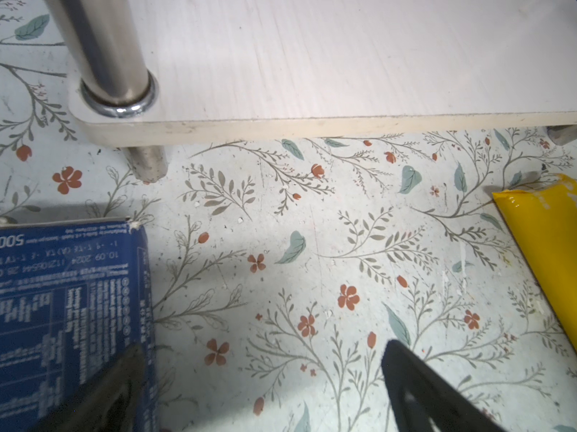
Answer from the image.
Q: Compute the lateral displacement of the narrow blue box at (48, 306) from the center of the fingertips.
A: 0.090 m left
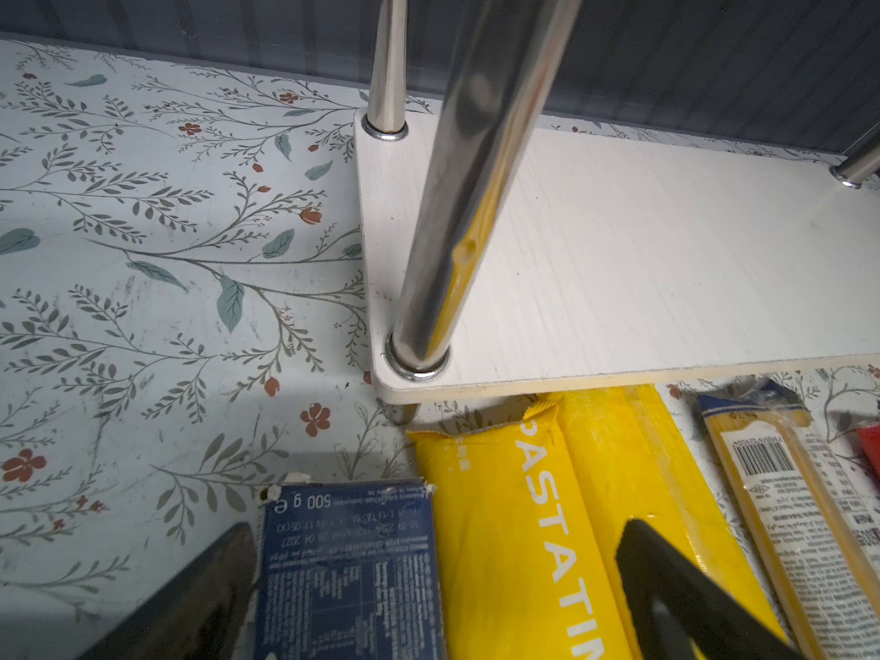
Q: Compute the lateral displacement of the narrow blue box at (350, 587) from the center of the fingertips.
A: 0.034 m left
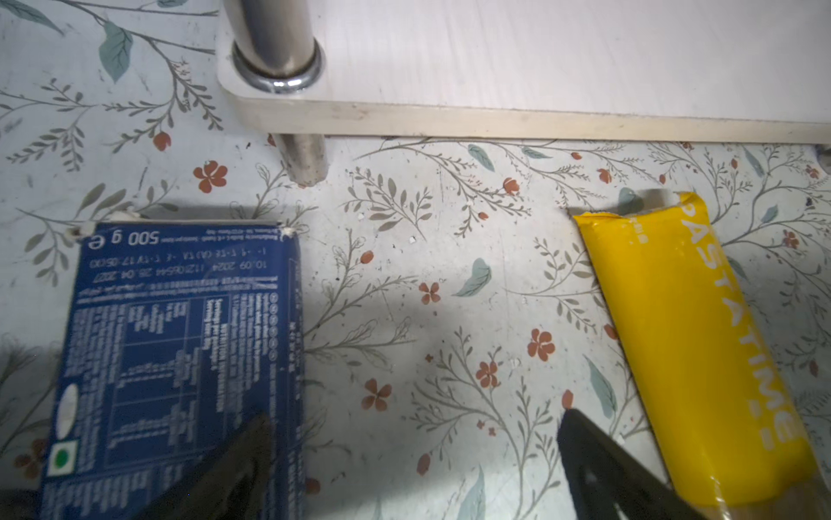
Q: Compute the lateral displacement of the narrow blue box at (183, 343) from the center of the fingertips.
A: 0.080 m left
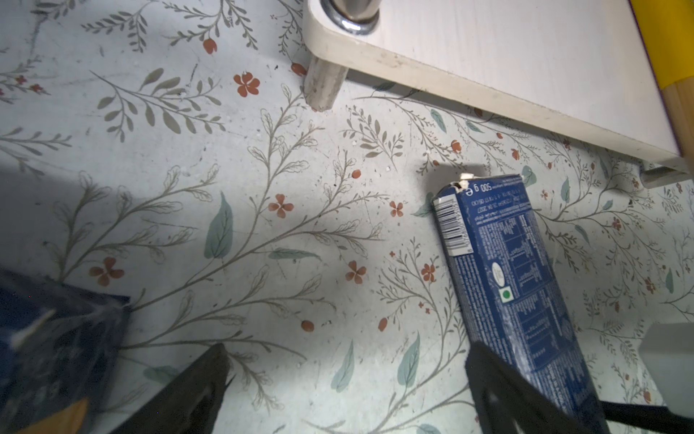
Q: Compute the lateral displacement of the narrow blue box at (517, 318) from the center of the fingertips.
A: 0.106 m right
